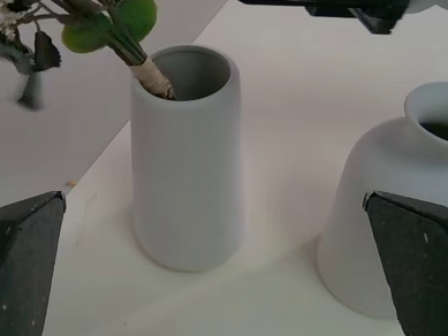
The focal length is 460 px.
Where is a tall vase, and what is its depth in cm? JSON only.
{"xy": [187, 147], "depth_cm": 23.0}
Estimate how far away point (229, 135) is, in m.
0.242
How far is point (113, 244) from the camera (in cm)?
33.1
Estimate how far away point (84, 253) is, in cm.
32.8
